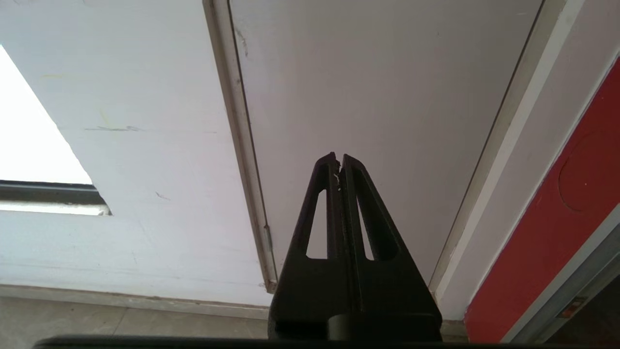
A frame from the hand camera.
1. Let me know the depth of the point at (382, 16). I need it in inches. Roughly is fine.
21in
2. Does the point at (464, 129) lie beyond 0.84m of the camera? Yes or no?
No
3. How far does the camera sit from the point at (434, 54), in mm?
570mm
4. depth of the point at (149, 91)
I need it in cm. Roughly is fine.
65cm
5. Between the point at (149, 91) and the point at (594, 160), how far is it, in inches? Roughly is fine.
33in
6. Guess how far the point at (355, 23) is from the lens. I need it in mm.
555mm
